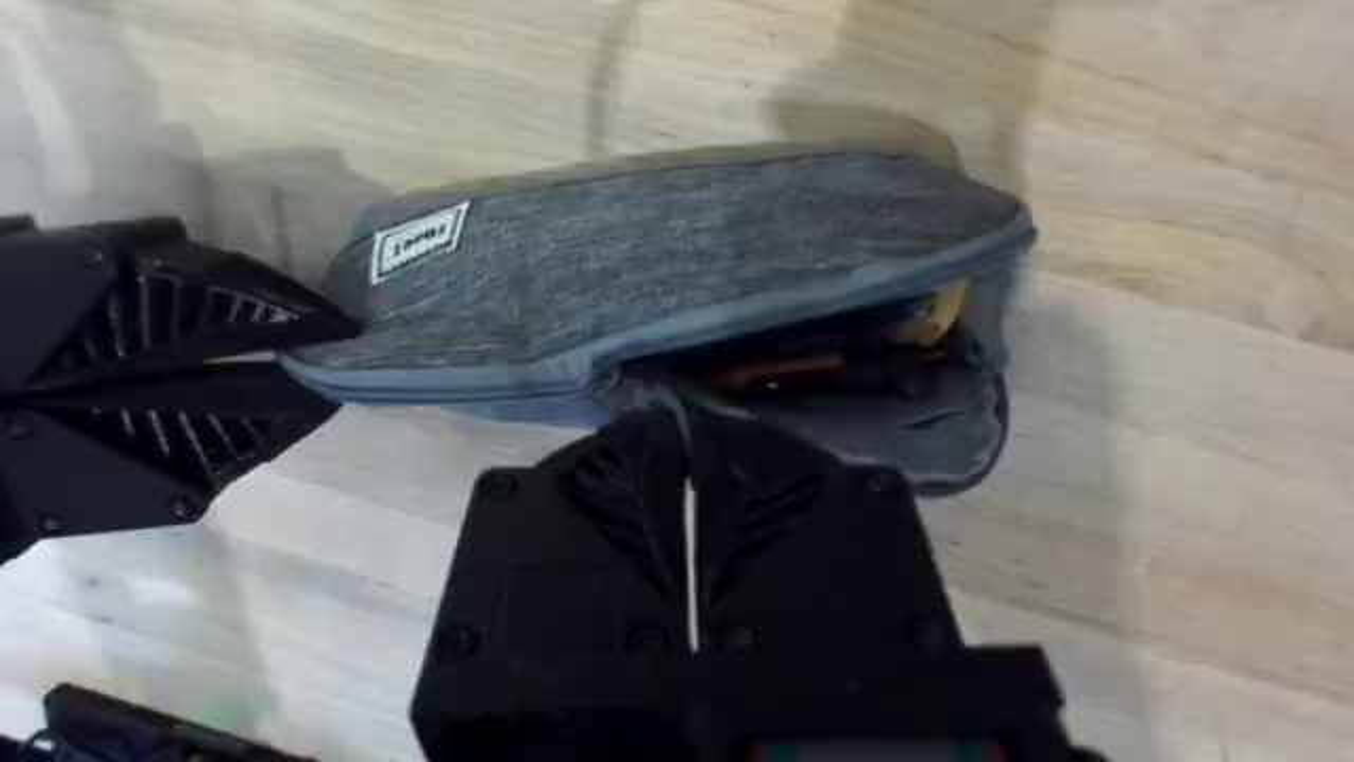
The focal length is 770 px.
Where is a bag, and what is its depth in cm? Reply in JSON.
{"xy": [777, 286], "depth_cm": 21.6}
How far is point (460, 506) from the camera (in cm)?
34.8
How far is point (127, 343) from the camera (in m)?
0.22
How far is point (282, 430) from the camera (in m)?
0.24
